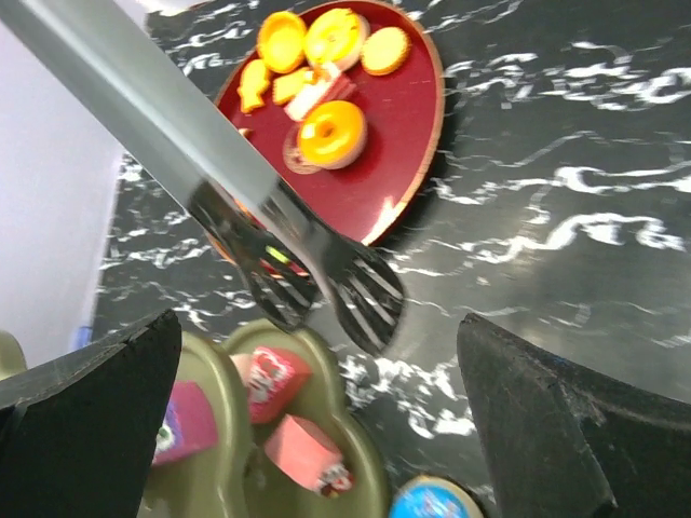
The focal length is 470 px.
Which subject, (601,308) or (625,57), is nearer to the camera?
(601,308)

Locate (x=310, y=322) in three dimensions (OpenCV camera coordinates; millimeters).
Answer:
(-34, 61, 450)

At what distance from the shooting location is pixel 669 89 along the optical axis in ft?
1.117

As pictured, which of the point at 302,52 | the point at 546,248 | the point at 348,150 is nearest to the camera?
the point at 546,248

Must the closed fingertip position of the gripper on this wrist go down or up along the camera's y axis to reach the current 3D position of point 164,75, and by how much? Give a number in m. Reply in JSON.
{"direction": "up", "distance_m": 0.078}

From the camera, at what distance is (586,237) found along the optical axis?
34.5cm

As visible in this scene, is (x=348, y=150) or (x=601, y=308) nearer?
(x=601, y=308)

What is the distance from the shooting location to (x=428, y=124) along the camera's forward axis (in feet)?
1.407

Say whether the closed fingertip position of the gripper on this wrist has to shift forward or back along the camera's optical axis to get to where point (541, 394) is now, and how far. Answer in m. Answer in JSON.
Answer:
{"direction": "back", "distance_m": 0.056}

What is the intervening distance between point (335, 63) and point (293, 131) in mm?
84

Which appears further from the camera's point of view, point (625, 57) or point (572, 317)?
point (625, 57)

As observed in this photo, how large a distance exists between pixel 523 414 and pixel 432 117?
36.7 centimetres

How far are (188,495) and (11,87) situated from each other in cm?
57.9

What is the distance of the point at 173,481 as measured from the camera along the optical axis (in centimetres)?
30.4

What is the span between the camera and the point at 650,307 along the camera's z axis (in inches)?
12.41

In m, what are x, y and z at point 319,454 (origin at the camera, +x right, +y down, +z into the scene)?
(-0.020, 0.150, 0.355)

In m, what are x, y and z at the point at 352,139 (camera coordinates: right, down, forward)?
(0.006, -0.111, 0.436)

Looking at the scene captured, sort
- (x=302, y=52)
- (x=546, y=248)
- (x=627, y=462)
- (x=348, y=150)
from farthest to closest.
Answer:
(x=302, y=52), (x=348, y=150), (x=546, y=248), (x=627, y=462)

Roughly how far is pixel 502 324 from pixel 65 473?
0.328 meters

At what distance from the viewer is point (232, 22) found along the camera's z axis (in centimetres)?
62.7

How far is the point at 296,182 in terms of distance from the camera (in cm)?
49.5

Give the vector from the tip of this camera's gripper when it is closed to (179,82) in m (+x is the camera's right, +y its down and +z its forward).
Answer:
(-0.045, -0.077, 0.001)

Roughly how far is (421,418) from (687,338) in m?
0.188

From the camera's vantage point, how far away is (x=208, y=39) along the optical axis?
64.7 cm

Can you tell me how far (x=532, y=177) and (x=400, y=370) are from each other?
18.9 cm

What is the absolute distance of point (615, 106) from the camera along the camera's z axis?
1.168 ft

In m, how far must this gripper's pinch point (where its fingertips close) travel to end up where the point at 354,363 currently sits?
0.277
